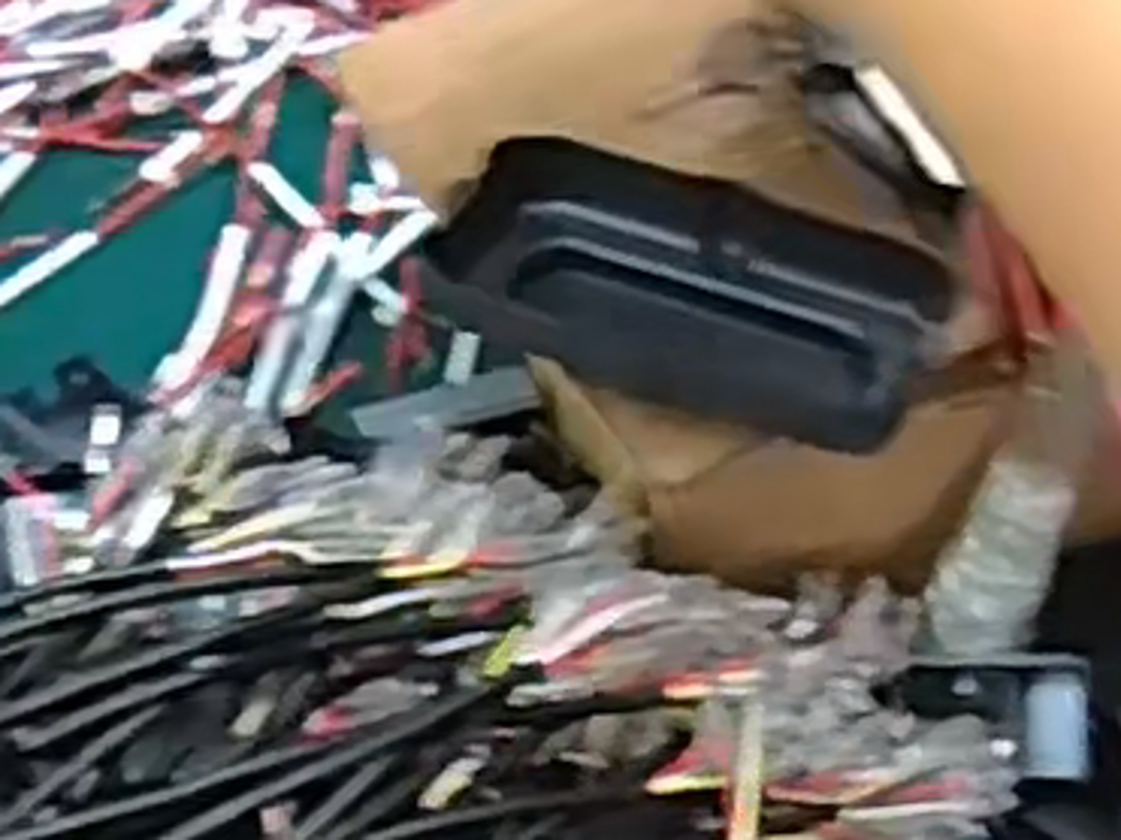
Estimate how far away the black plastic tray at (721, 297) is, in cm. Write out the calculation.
Opposite edges: (438, 226), (936, 371)
Actual size: about 11.2 cm
Apparent size = sqrt((936 - 438)^2 + (371 - 226)^2) = 519 px
Focal length: about 1990 px
Distance from the camera = focal length * actual size / apparent size = 1990 * 11.2 / 519 = 42.9 cm
